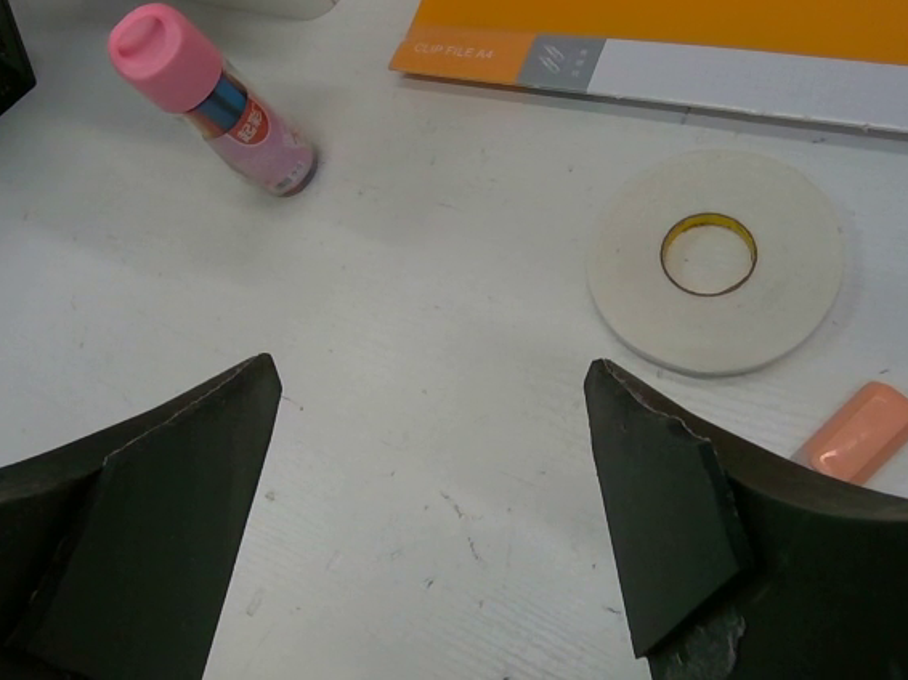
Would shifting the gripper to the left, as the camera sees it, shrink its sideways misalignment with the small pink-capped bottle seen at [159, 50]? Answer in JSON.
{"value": "yes"}
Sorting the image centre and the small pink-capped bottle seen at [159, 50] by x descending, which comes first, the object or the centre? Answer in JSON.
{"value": "the centre"}
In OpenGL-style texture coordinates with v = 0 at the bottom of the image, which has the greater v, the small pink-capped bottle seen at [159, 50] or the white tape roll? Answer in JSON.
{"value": "the small pink-capped bottle"}
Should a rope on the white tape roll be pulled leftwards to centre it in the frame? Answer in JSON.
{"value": "yes"}
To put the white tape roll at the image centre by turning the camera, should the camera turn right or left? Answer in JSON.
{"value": "right"}
